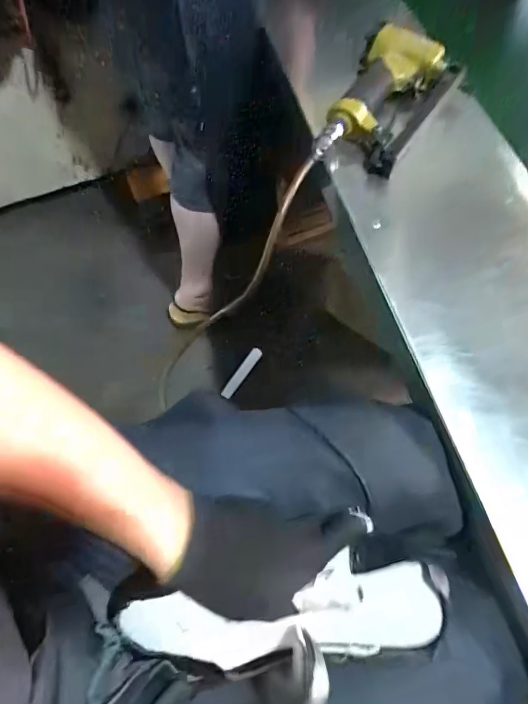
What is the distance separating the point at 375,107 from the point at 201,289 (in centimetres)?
68.9

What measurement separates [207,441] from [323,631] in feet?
0.569

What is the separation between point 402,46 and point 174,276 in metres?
0.723

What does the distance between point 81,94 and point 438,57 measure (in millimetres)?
772

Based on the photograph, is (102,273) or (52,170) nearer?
(102,273)

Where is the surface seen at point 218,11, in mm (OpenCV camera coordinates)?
(-49, -363, 477)

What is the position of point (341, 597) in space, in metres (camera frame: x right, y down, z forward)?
(0.055, 0.171, 0.313)

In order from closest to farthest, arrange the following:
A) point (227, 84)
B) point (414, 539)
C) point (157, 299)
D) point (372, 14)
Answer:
point (414, 539)
point (227, 84)
point (372, 14)
point (157, 299)

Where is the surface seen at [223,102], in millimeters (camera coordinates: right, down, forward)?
(-64, -394, 708)

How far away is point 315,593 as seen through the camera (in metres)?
0.312

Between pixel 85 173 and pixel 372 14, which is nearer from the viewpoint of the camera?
pixel 372 14

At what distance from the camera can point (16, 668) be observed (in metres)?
0.279

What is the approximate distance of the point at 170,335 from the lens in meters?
1.249

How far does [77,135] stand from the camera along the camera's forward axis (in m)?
1.137

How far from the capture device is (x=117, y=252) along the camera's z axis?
108.6 cm

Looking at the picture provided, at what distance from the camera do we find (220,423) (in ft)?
1.376

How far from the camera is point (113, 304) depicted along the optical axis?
1196 millimetres

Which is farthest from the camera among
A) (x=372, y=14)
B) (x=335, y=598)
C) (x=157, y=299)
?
(x=157, y=299)

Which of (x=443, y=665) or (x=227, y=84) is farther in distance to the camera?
(x=227, y=84)

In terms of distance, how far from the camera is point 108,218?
104.0 cm

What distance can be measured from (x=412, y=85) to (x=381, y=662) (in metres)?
0.608

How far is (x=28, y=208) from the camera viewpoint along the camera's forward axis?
120.0 cm

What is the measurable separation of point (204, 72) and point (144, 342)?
771 millimetres
